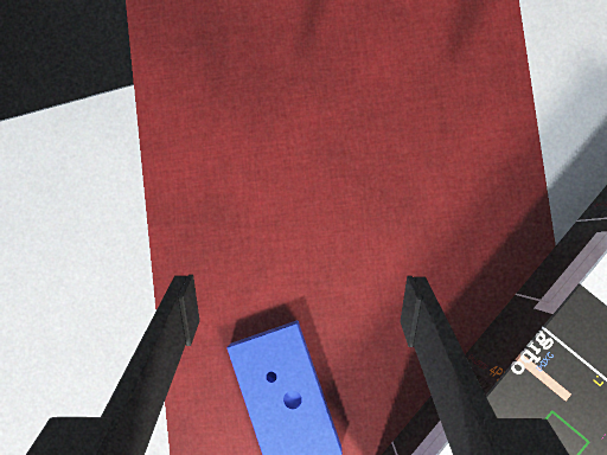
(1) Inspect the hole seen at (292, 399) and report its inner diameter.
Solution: about 11 mm
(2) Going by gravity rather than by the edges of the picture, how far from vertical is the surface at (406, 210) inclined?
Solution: about 90 degrees
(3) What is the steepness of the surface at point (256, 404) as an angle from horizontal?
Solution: about 0 degrees
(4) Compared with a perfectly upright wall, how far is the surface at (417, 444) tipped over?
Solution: about 0 degrees
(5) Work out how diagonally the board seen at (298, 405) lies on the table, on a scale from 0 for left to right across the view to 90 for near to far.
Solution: about 71 degrees
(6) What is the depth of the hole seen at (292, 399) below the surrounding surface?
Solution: about 3 mm
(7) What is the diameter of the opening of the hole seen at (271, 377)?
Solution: about 7 mm
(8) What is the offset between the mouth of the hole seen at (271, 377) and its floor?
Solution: about 9 mm
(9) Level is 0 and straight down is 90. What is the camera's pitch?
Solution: about 86 degrees
